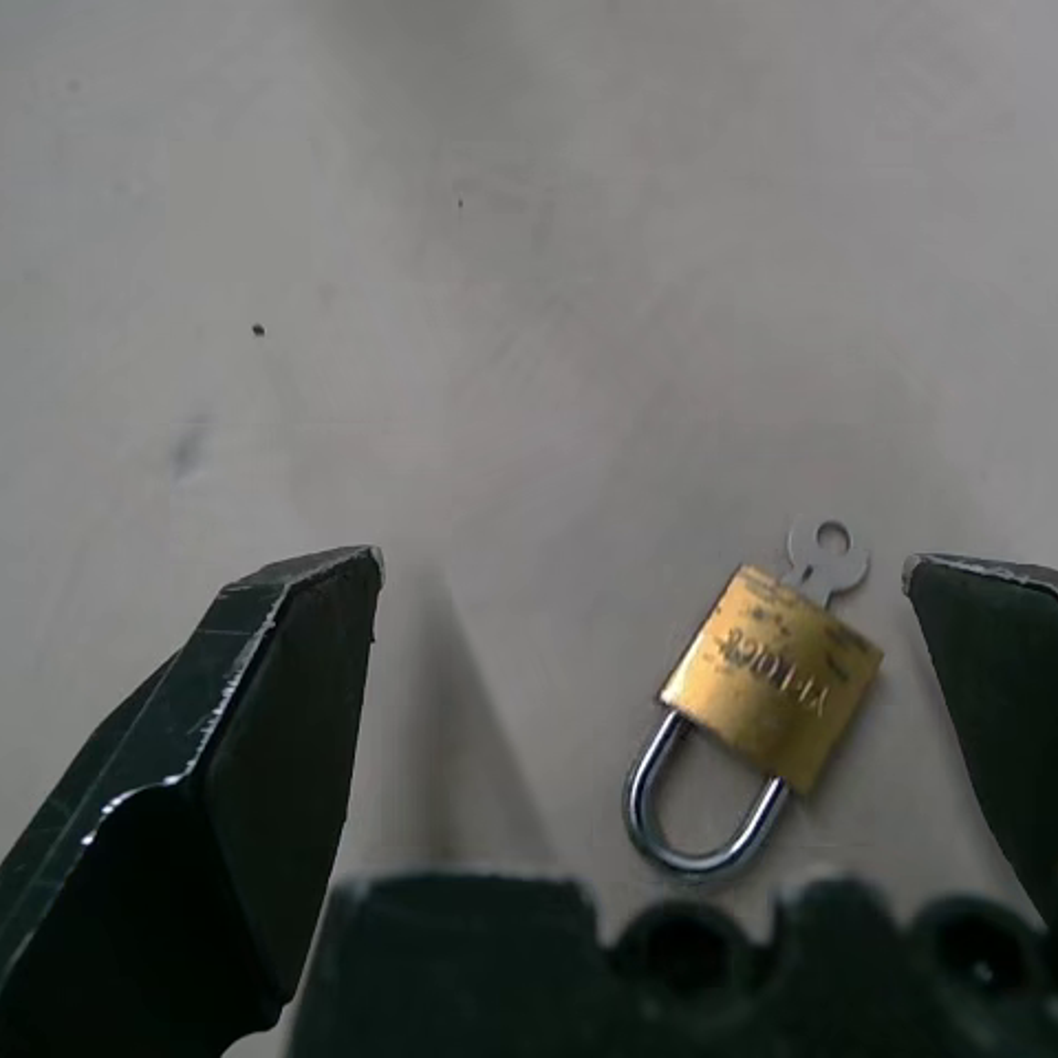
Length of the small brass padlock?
2.0 inches
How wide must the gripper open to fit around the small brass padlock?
0.9 inches
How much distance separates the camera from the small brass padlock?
4.5 inches
